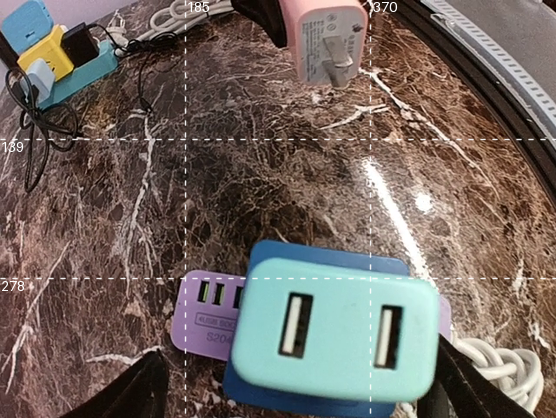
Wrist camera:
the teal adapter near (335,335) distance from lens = 0.05 m
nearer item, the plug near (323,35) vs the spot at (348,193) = the plug near (323,35)
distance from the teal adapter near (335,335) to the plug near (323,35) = 0.09 m
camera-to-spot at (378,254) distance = 0.19 m
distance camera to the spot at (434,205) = 0.20 m
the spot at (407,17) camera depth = 0.32 m
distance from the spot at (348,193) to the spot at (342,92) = 0.11 m
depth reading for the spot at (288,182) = 0.22 m
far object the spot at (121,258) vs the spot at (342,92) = the spot at (342,92)
